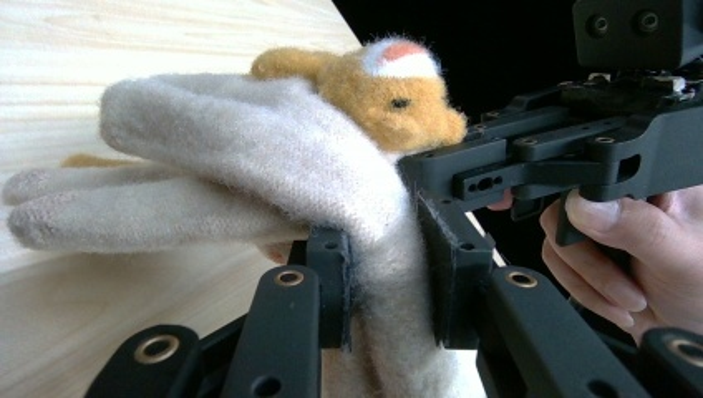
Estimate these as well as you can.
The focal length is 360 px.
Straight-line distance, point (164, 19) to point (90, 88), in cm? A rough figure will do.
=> 11 cm
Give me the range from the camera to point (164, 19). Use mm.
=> 300 mm
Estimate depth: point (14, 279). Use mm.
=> 161 mm
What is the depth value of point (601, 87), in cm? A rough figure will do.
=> 16 cm
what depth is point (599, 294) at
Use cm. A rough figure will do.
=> 18 cm
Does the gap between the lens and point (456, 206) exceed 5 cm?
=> Yes
